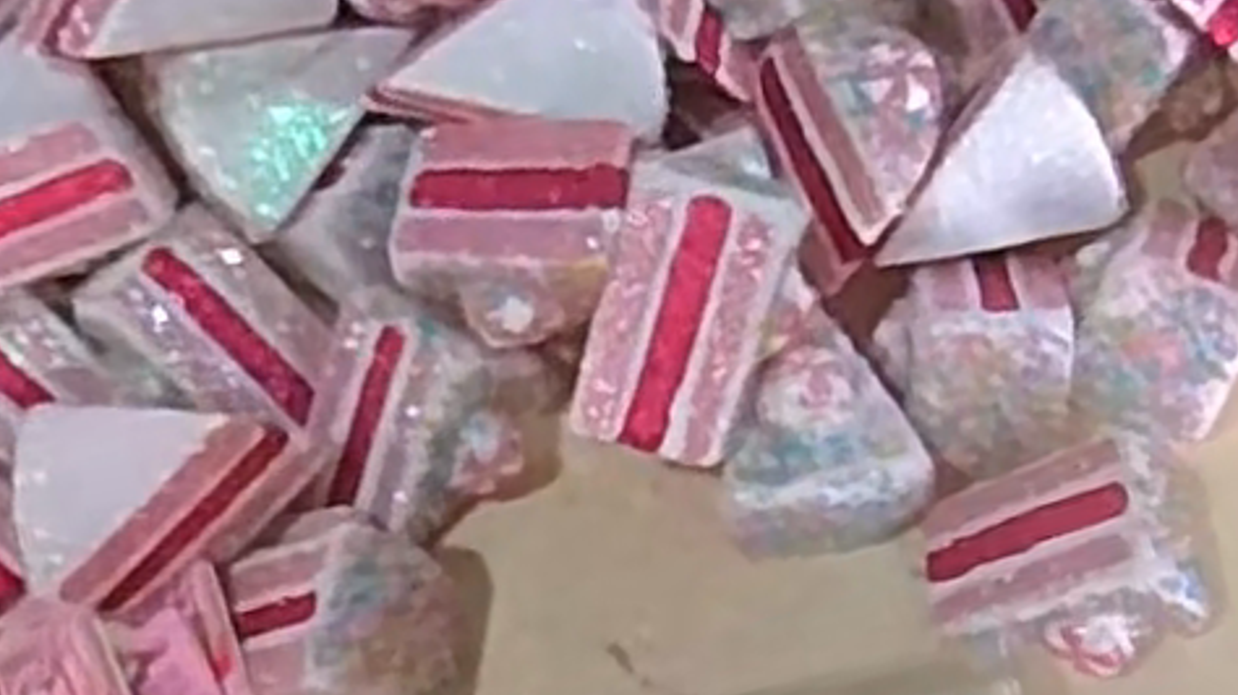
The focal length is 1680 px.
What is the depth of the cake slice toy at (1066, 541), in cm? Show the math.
Endpoints: (920, 559), (1207, 559)
True size ≈ 9.2 cm
Size in pixels = 1207 - 920 = 287 px
Distance from the camera = focal length × true size / size in pixels = 1680 × 9.2 / 287 = 53.9 cm
